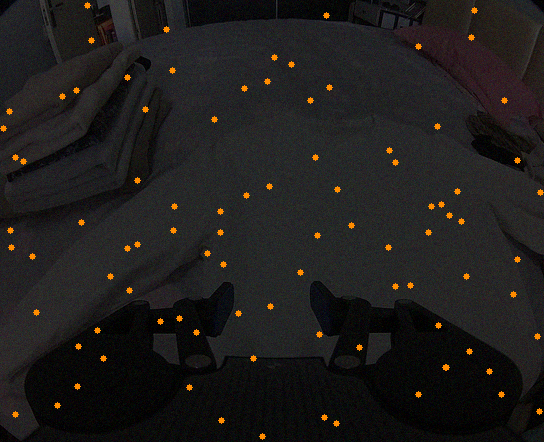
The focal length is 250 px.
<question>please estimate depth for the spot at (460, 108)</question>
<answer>571 mm</answer>
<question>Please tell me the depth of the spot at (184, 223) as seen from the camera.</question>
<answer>309 mm</answer>
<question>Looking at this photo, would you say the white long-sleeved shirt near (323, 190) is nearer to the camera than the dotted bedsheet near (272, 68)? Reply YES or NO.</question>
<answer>YES</answer>
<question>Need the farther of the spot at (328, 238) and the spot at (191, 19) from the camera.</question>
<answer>The spot at (191, 19)</answer>
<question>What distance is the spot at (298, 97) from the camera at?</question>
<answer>503 mm</answer>
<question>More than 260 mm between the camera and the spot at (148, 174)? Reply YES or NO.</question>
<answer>YES</answer>
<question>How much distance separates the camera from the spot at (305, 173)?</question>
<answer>362 mm</answer>
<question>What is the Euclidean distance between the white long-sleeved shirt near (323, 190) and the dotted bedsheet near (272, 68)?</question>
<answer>468 mm</answer>
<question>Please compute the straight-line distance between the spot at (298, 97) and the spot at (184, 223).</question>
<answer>378 mm</answer>
